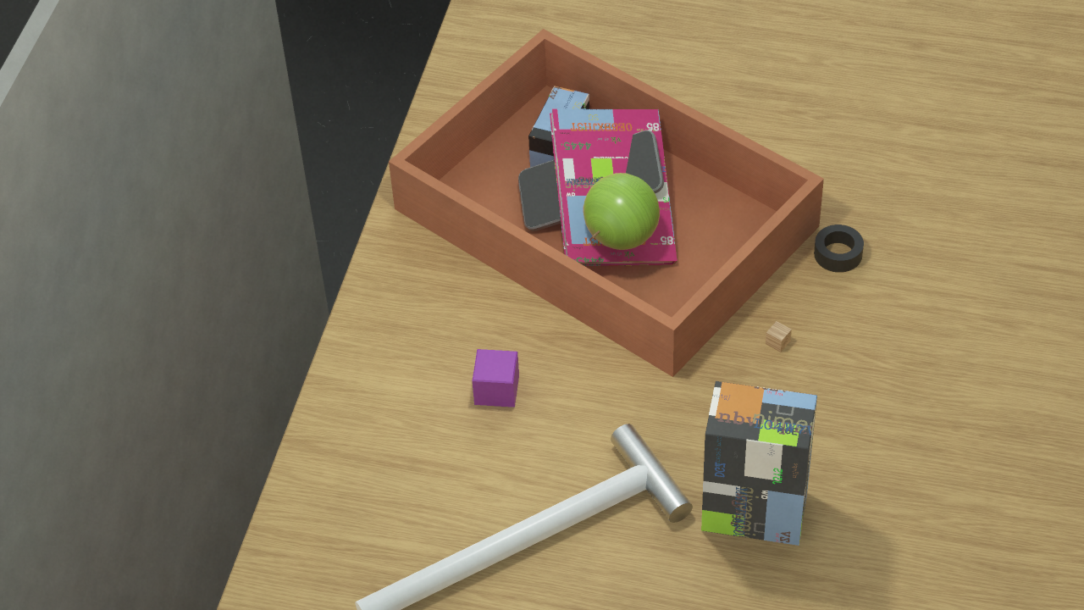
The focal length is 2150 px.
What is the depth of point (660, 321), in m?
2.138
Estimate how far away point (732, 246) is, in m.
2.295
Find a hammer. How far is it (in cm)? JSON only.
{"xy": [544, 524], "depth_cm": 204.9}
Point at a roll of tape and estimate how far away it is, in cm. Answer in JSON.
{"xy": [838, 259], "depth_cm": 225.6}
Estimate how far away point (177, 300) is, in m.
2.705
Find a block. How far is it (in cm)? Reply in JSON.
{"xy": [778, 336], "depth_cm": 219.3}
